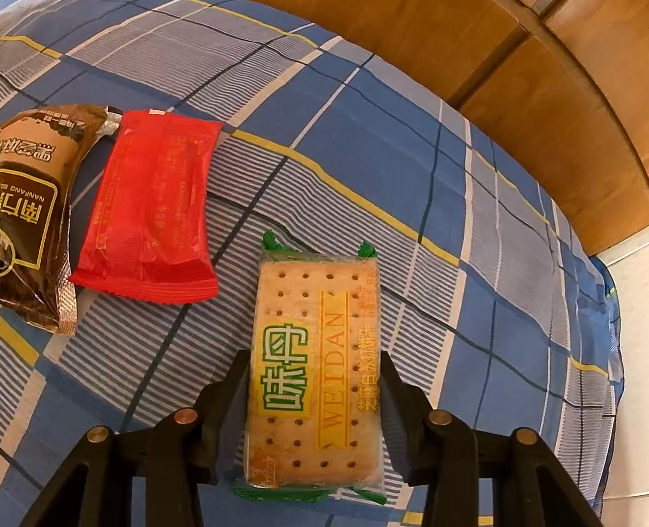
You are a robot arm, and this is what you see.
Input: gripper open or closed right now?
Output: Open, fingers apart
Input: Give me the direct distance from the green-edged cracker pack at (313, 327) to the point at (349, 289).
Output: roughly 2.0 centimeters
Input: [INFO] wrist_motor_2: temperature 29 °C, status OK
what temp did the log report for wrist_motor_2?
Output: 29 °C
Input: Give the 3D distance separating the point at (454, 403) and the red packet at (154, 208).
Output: roughly 18.2 centimeters
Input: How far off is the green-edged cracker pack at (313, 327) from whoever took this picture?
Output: roughly 10.7 centimeters
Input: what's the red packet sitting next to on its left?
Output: The red packet is right next to a shiny brown packet on its left.
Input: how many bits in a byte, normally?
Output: 8 bits
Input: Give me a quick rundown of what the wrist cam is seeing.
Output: A black gripper is reaching in over a bed-like surface covered in blue and grey plaid fabric. Three wrapped snacks lie on it: a brown one, a red one and a clear pack of crackers with green ends. There's curved brown wood paneling along the top right.
